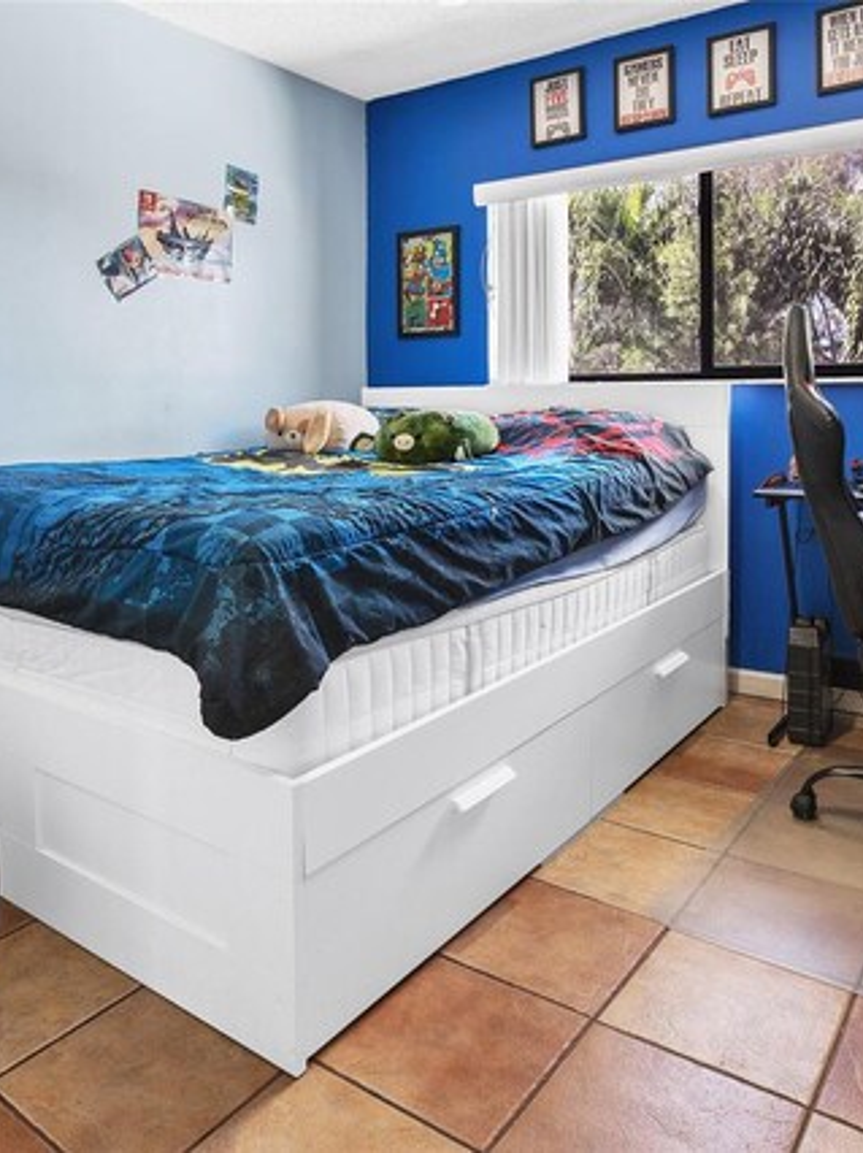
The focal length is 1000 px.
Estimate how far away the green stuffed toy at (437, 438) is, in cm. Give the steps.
Edge pixels: (375, 437), (501, 438)
Real size ≈ 37.9 cm
Size in the image = sqrt((501 - 375)^2 + (438 - 437)^2) = 126 px
Distance from the camera = focal length * real size / size in the image = 1000 * 37.9 / 126 = 300.8 cm
